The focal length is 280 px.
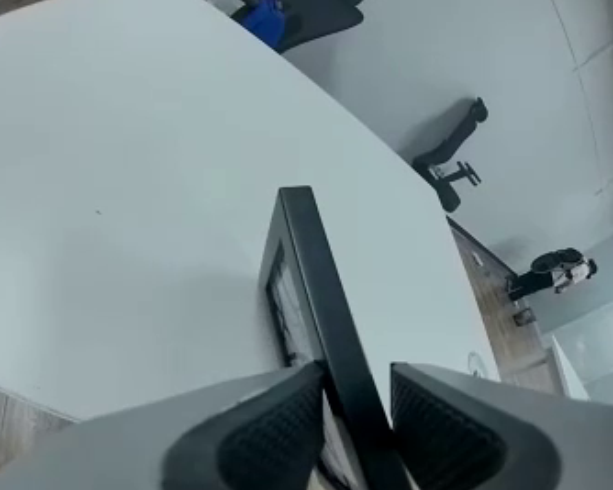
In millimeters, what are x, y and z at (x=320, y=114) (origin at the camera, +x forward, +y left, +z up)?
(469, -20, 234)

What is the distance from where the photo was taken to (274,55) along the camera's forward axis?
47.6 centimetres

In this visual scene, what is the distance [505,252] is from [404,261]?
15.880ft

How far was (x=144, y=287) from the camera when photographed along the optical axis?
17.1 cm

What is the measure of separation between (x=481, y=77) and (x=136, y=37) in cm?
255.5

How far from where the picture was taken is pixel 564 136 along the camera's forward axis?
2.146m

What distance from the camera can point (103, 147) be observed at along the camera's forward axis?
190 mm

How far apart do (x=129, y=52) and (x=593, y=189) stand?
5.078 meters

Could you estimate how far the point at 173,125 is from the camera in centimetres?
24.6

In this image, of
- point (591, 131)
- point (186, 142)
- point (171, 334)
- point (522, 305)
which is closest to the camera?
point (171, 334)

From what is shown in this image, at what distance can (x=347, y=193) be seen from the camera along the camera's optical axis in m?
0.390

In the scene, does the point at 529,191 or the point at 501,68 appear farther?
the point at 529,191

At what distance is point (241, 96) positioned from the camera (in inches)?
13.38

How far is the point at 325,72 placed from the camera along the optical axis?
6.207ft

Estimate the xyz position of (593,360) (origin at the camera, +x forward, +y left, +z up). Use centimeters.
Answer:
(305.0, -476.3, -212.1)

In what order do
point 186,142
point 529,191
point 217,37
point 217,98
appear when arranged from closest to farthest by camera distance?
point 186,142 → point 217,98 → point 217,37 → point 529,191

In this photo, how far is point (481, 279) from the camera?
3.165 metres

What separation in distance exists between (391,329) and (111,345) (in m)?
0.266

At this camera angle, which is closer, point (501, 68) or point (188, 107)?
point (188, 107)

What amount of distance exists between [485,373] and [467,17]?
2333 millimetres

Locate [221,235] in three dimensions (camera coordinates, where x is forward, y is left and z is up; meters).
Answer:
(0.227, 0.070, 0.007)

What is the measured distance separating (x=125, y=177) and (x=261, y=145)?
0.534ft

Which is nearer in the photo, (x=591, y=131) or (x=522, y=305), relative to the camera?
(x=591, y=131)
